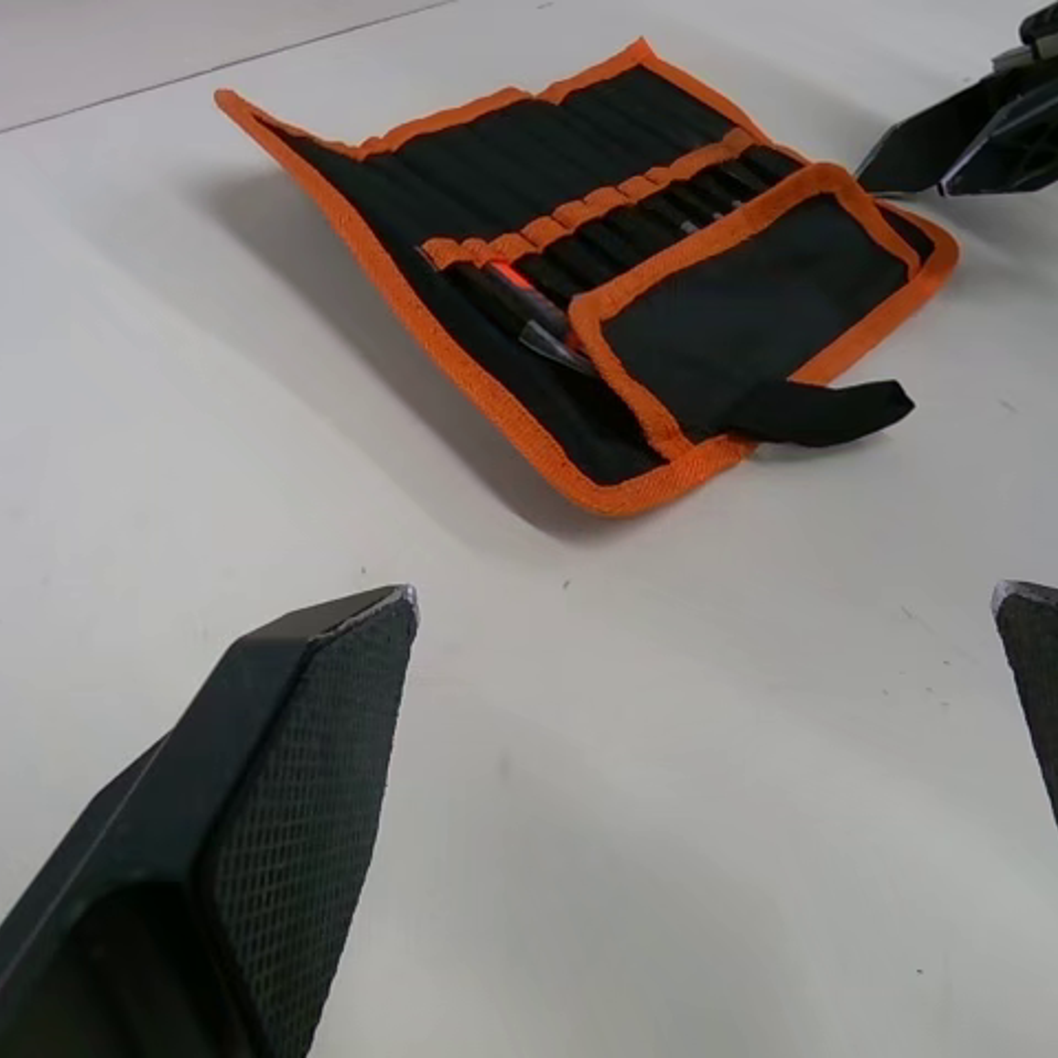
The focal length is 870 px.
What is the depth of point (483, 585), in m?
0.18
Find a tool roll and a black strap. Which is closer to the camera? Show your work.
Tool roll: pixel (638, 276), depth ≈ 23.9 cm
Black strap: pixel (790, 413), depth ≈ 21.7 cm
Compare the depths: 21.7 < 23.9
Closer to the camera: black strap
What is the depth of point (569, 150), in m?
0.28
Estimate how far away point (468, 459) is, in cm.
19.9
